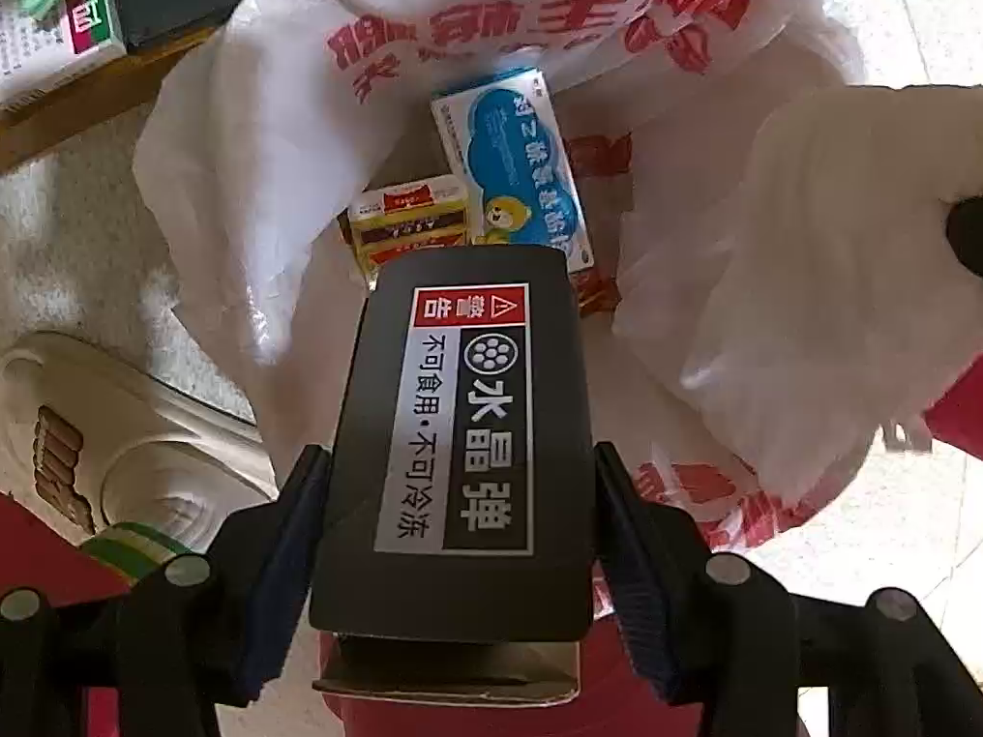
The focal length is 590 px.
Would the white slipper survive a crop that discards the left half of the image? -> no
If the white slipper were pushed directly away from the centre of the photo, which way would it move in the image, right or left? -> left
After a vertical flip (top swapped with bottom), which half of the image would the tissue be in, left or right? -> right
